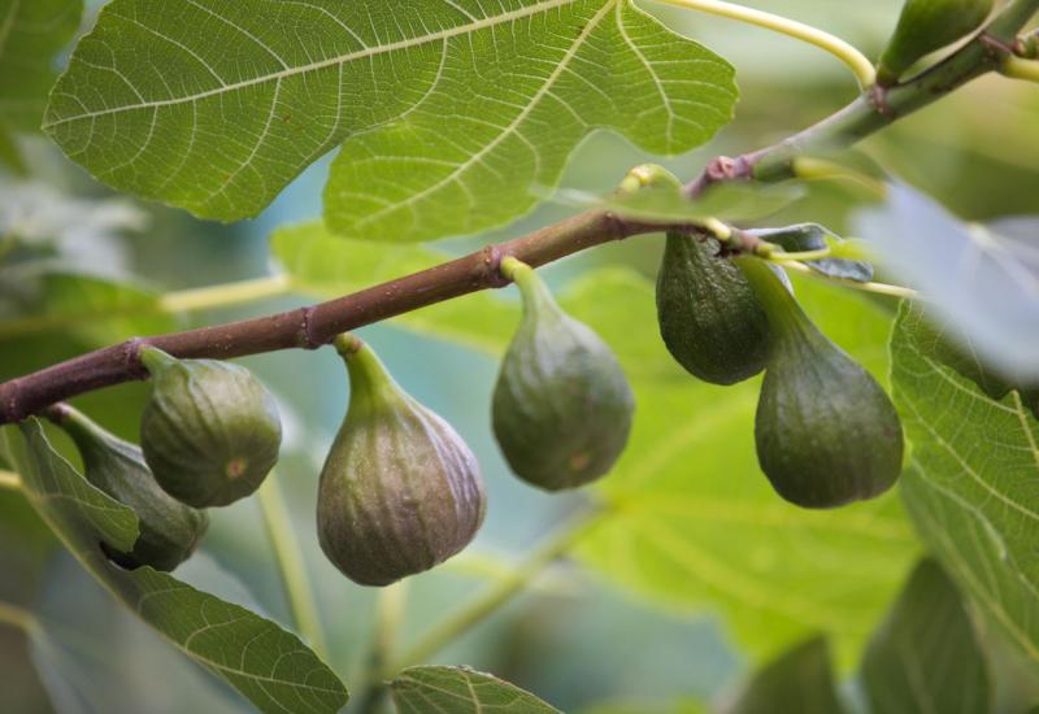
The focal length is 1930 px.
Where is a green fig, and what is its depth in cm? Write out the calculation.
Location: (392, 480)
Endpoints: (356, 338), (405, 577)
Size in pixels = sqrt((405 - 356)**2 + (577 - 338)**2) = 244 px
Physical size ~ 5.5 cm
Distance = focal length * physical size / size in pixels = 1930 * 5.5 / 244 = 43.5 cm
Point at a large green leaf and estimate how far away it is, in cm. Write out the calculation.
Location: (729, 500)
Endpoints: (596, 278), (846, 664)
Size in pixels = sqrt((846 - 596)**2 + (664 - 278)**2) = 460 px
Physical size ~ 15.3 cm
Distance = focal length * physical size / size in pixels = 1930 * 15.3 / 460 = 64.2 cm
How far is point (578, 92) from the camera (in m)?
0.47
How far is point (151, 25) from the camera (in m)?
0.45
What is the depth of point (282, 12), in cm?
44.8
